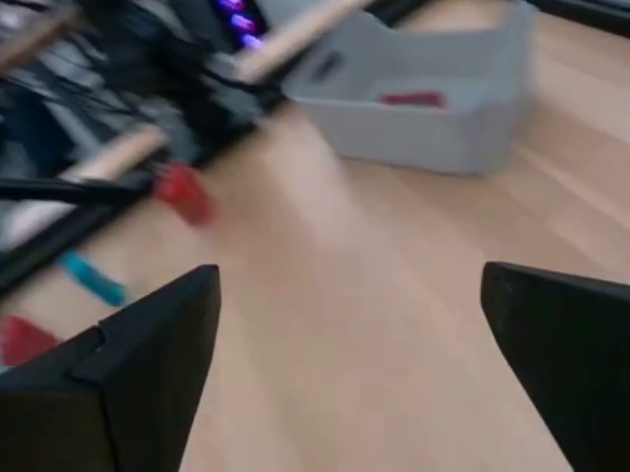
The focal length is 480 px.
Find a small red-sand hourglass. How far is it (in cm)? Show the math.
Location: (177, 189)
Edges: (159, 170), (211, 214)
Size in the image = √((211 − 159)² + (214 − 170)²) = 68 px
Real size ≈ 7.2 cm
Depth = focal length × real size / size in the image = 480 × 7.2 / 68 = 50.8 cm
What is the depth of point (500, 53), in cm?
44.4
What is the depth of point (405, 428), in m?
0.30
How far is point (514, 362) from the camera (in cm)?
9.5
